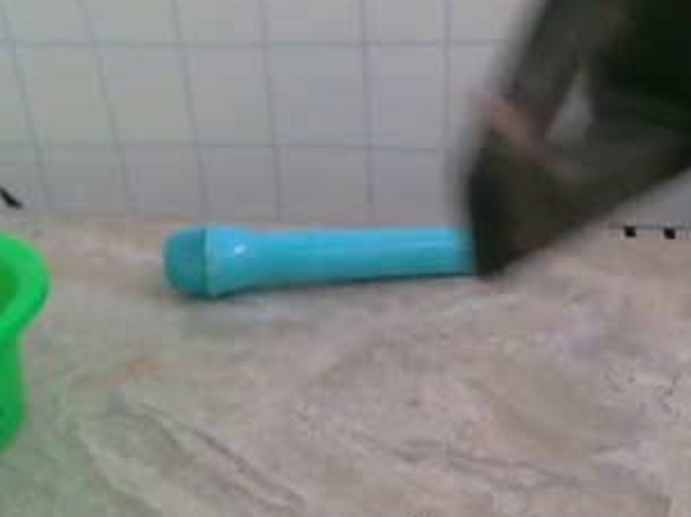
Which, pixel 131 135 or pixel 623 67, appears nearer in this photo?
pixel 623 67

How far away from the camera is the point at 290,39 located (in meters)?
0.70

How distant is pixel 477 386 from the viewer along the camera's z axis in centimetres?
52.3

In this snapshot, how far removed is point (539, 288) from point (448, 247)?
6.8cm

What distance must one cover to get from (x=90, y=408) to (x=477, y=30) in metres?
0.38

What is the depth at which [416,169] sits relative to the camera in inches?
29.01

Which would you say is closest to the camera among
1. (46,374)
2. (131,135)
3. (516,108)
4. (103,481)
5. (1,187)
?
(516,108)

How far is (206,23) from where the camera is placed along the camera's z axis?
70.1 centimetres

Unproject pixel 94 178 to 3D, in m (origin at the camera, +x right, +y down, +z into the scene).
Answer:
(-0.220, -0.069, 0.798)

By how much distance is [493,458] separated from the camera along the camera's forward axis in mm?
475

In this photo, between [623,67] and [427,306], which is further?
[427,306]

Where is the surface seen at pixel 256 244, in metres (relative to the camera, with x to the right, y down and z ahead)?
(-0.058, -0.009, 0.599)

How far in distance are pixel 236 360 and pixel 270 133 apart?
0.814 feet

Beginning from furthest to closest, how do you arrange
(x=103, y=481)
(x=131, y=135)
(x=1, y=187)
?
(x=1, y=187)
(x=131, y=135)
(x=103, y=481)

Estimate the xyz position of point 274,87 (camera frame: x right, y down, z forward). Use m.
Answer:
(-0.055, -0.135, 0.721)

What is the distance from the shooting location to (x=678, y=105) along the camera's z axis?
134 mm

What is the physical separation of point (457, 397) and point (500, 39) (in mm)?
291

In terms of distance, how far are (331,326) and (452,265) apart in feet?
0.32

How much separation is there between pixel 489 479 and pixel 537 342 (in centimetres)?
12.0

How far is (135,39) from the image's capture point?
718mm

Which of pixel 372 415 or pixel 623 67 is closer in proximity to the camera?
pixel 623 67

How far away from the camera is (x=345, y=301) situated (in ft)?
1.98

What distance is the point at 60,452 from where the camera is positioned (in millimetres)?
502
